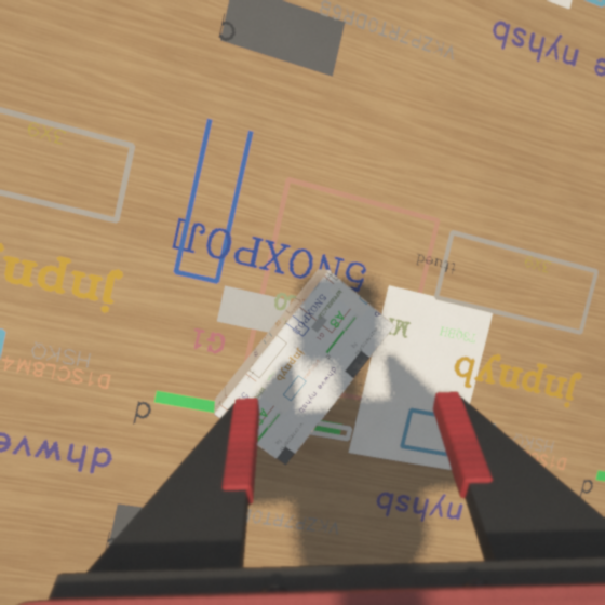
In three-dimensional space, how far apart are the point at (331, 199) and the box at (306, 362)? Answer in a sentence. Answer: Measured point to point, the point at (331, 199) and the box at (306, 362) are 95 millimetres apart.
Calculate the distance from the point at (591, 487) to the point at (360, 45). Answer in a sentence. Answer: From the point at (591, 487) to the point at (360, 45) it is 317 millimetres.
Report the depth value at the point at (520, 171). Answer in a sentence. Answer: Seen from the camera, the point at (520, 171) lies at a depth of 292 millimetres.
